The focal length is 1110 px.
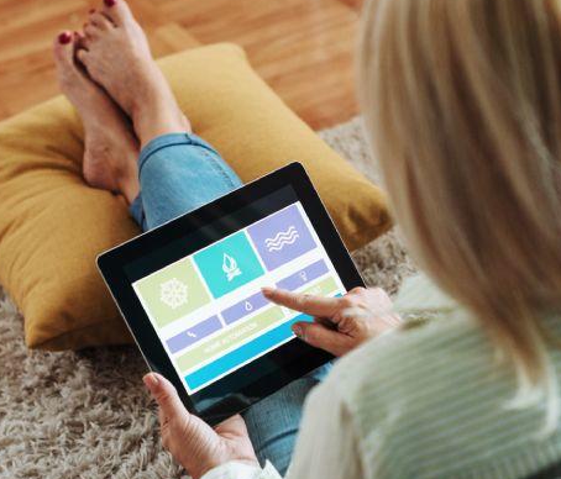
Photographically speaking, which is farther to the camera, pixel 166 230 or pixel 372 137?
pixel 166 230

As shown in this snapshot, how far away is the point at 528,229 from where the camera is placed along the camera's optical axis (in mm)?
675

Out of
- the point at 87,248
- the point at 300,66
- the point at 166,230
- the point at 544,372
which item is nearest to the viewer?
the point at 544,372

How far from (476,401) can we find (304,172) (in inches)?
28.9

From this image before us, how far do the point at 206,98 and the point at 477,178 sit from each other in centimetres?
121

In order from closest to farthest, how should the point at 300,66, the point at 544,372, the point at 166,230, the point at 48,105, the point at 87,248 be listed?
the point at 544,372 < the point at 166,230 < the point at 87,248 < the point at 48,105 < the point at 300,66

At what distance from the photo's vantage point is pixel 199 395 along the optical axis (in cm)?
132

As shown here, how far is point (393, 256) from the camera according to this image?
1718mm

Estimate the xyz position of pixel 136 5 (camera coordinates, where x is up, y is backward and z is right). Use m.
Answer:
(0.54, -2.56, -0.33)

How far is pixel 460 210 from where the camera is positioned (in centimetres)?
68

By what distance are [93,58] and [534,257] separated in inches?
50.0

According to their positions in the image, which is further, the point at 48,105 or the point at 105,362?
the point at 48,105

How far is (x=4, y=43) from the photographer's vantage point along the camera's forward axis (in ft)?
8.19

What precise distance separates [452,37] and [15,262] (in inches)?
44.6

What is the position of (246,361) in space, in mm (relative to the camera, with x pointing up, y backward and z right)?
(-146, -1333, -40)

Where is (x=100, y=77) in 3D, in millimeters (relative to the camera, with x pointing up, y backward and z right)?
(261, -1792, -288)

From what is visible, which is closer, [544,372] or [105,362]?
[544,372]

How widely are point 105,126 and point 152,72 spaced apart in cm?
12

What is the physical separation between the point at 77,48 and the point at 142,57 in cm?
15

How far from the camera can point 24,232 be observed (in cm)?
166

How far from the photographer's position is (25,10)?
262 centimetres

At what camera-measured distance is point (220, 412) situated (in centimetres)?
130

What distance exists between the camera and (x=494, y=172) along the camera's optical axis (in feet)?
2.19
